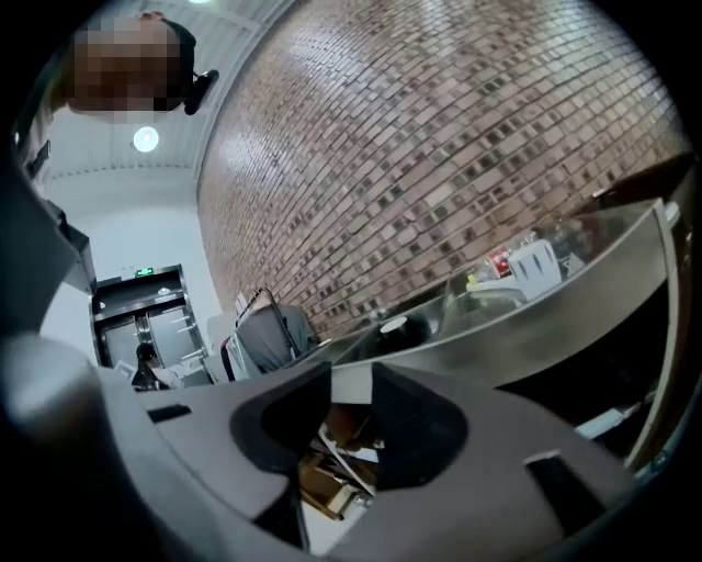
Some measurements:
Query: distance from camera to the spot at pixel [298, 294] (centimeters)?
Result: Around 108.8 centimeters.
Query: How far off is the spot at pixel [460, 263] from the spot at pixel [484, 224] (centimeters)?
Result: It comes to 16.4 centimeters.
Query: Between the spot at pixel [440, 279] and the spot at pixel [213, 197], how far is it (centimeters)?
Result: approx 311.5 centimeters
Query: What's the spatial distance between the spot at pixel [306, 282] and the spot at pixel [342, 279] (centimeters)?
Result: Around 29.2 centimeters, point to point.
